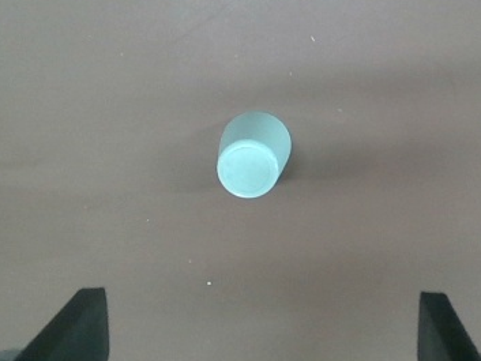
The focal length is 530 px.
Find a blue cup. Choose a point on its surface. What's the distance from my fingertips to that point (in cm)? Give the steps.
Where the fingertips would meet: at (268, 304), depth ≈ 16.4 cm
Blue cup: at (255, 138), depth ≈ 48.8 cm
Ahead = object depth - fingertip depth = 48.8 - 16.4 = 32.4 cm
Right of the fingertips ≈ -3.3 cm
Down from the fingertips ≈ -3.6 cm
Straight-line distance = √(ahead² + right² + down²) = √(32.4² + (-3.3)² + (-3.6)²) = 32.8 cm
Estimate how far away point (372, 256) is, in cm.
59.1
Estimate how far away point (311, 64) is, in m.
0.546
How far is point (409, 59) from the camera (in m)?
0.544
